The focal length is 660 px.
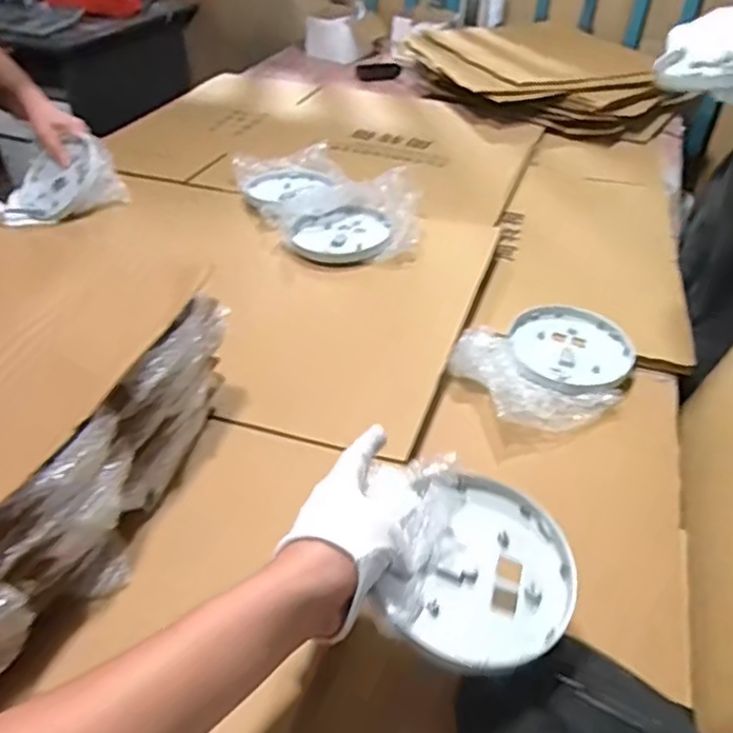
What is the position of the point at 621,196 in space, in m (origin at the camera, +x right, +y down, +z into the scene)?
(0.407, -0.271, 1.058)

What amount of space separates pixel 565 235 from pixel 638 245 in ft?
0.337

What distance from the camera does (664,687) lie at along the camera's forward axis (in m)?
0.481

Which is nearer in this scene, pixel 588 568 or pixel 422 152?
pixel 588 568

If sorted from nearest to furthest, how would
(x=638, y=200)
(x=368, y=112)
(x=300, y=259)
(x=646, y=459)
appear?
(x=646, y=459), (x=300, y=259), (x=638, y=200), (x=368, y=112)

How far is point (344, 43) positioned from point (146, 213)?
2.741 feet

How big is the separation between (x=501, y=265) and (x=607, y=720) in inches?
23.86

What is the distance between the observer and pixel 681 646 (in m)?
0.508

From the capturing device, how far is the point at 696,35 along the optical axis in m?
0.734

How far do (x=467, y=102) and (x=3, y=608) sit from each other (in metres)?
1.141

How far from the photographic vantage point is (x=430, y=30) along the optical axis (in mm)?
1517

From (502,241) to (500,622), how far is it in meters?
0.633

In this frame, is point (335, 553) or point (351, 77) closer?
point (335, 553)

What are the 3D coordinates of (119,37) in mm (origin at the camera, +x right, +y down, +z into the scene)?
(-607, -809, 1631)

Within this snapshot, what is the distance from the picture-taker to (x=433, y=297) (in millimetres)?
790

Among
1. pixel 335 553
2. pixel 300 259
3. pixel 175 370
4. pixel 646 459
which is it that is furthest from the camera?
pixel 300 259

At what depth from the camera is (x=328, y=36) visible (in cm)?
155.9

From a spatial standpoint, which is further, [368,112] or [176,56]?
[176,56]

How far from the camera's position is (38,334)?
1.722ft

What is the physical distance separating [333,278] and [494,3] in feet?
3.669

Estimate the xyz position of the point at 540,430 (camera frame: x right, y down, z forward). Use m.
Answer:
(0.175, 0.064, 0.665)

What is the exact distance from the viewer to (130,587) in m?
0.509

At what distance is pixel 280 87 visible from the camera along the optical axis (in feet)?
4.544
